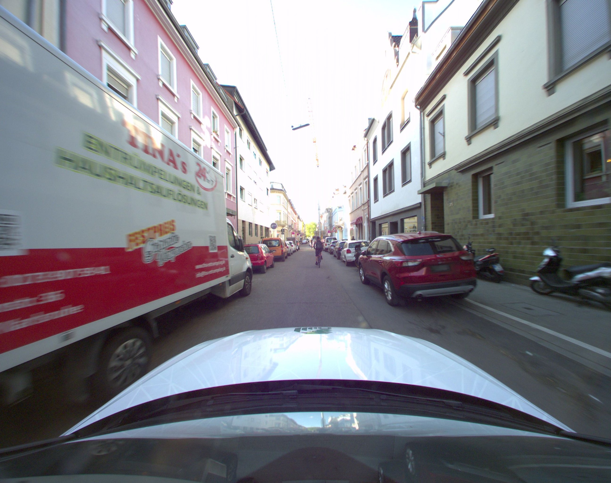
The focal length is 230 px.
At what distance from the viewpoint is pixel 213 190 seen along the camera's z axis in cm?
454

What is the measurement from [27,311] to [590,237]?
26.9 feet

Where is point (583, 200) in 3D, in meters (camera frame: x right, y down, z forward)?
(6.02, -0.86, 5.02)

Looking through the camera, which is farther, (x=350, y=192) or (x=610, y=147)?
(x=350, y=192)

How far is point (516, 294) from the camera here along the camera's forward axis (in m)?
5.34

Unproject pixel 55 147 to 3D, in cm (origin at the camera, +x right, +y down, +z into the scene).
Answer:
(-198, -71, 178)

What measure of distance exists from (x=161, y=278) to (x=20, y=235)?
4.67ft

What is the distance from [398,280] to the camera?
4.87 metres

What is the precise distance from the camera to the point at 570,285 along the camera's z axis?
4457 millimetres

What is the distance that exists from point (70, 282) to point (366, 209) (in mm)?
23182

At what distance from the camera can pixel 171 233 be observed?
10.3 feet

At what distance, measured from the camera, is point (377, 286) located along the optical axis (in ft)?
24.7

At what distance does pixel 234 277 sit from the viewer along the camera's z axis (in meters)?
5.61

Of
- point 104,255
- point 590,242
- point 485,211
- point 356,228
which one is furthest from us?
point 356,228

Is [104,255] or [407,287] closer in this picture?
[104,255]

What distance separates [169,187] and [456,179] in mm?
9645

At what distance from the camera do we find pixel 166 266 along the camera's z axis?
2.97 meters

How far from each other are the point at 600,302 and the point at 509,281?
2354mm

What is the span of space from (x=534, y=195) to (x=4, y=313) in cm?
888

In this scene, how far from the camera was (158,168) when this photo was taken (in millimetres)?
2989

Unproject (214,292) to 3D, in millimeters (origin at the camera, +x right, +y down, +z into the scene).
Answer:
(-2261, 1229, 5416)

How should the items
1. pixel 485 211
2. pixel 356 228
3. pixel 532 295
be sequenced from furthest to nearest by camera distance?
pixel 356 228, pixel 485 211, pixel 532 295

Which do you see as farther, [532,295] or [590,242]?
[532,295]
